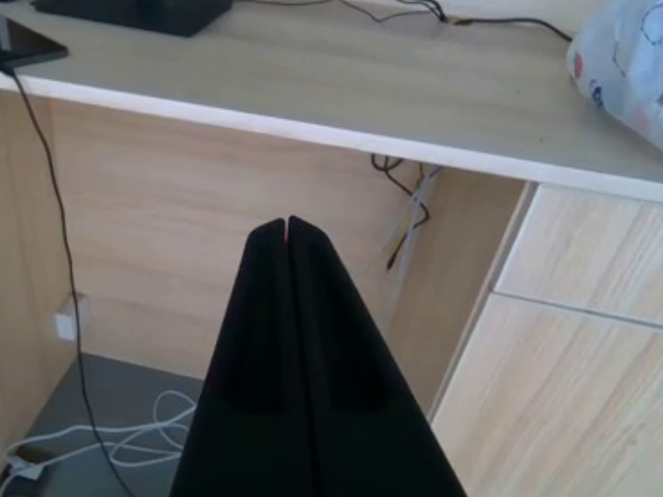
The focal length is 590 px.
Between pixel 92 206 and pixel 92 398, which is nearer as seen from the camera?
pixel 92 206

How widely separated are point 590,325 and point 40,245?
40.56 inches

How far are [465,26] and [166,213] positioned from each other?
2.282ft

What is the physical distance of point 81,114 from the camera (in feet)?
3.680

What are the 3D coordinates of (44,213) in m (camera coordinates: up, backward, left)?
(0.073, -1.169, 0.609)

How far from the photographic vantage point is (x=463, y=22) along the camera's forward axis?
95.2 centimetres

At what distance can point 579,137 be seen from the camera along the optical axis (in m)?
0.636

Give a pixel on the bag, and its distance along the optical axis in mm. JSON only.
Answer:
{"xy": [651, 35], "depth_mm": 646}

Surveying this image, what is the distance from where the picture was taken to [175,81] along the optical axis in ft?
1.855

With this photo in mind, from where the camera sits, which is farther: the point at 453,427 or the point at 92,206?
the point at 92,206

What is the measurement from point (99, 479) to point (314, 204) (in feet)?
2.606

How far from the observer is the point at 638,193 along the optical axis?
580 mm

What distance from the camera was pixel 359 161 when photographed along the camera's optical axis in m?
1.136

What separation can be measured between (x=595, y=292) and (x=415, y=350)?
0.360 meters

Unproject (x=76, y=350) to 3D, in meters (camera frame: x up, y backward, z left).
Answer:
(-0.280, -1.500, 0.691)

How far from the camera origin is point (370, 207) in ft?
3.946

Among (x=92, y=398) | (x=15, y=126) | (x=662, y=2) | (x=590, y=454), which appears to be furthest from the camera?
(x=92, y=398)

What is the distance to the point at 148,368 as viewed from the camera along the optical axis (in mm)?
1519
